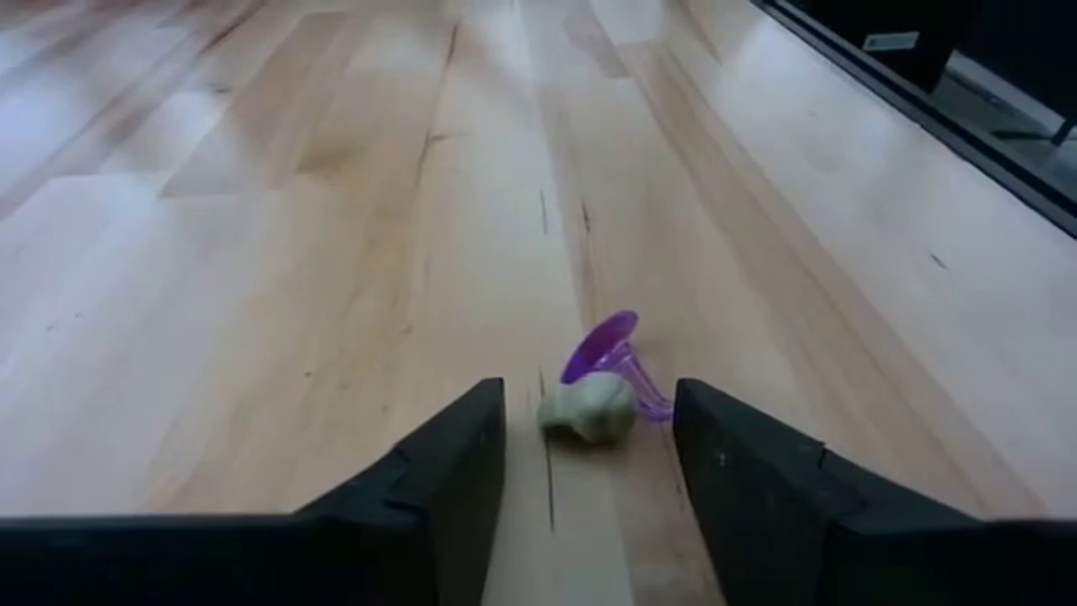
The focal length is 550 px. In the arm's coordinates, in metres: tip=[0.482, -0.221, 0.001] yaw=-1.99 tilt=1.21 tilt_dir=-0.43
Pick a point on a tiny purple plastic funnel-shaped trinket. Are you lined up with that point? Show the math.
Tiny purple plastic funnel-shaped trinket: at (610, 357)
Where the gripper would land if it went straight down: (593, 403)
Error right in the picture ≈ 0.003 m
Error up in the picture ≈ 0.007 m
Picture right, in the arm's axes = (cos(yaw), sin(yaw)) = (cos(-1.99), sin(-1.99)) = (-0.407, -0.913)
Picture up, in the arm's axes = (-sin(yaw), cos(yaw)) = (0.913, -0.407)
Move = error right × picture right + error up × picture up = 0.003 × (-0.407, -0.913) + 0.007 × (0.913, -0.407) = (0.005, -0.006) m
Target = tip + move = (0.482, -0.221) + (0.005, -0.006) = (0.487, -0.227) m
Distance to move = √(0.005² + (-0.006)²) = 0.008 m
Lined up (within 0.02 m)? 0.008 < 0.02, so yes
